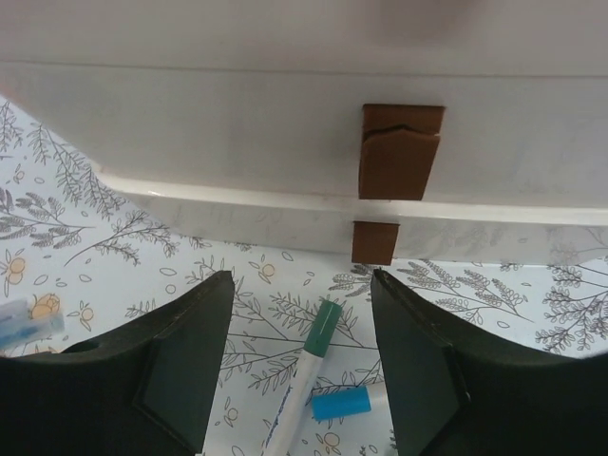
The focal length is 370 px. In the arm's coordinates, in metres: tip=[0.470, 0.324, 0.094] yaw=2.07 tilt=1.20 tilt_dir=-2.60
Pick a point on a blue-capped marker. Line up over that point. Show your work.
Blue-capped marker: pixel (353, 401)
Spot straight below the gripper: (317, 304)
Error right in the image: about 0.020 m
Error up in the image: about -0.052 m
Image right, in the arm's axes = (cos(yaw), sin(yaw)) = (cos(2.07), sin(2.07)) = (-0.479, 0.878)
Image up, in the arm's axes = (-sin(yaw), cos(yaw)) = (-0.878, -0.479)
Move = error right * image right + error up * image up = 0.020 * (-0.479, 0.878) + (-0.052) * (-0.878, -0.479) = (0.036, 0.042) m
New position = tip + move = (0.470, 0.324) + (0.036, 0.042) = (0.506, 0.366) m
Length of the move = sqrt(0.036^2 + 0.042^2) = 0.055 m
Lined up to begin with (within 0.02 m)? 0.055 >= 0.02, so no
